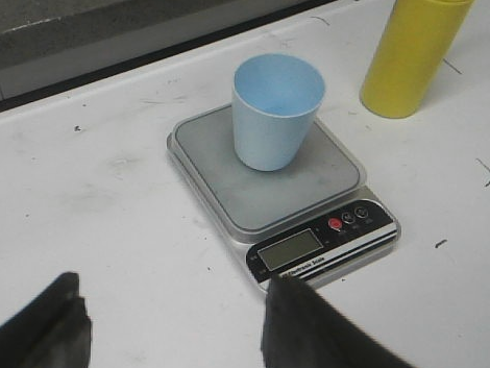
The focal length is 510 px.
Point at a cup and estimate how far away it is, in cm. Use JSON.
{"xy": [277, 88], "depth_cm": 44.2}
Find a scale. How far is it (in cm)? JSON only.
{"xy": [304, 220], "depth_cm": 44.8}
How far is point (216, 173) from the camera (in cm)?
46.2
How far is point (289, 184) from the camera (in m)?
0.456
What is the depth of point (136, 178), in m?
0.504
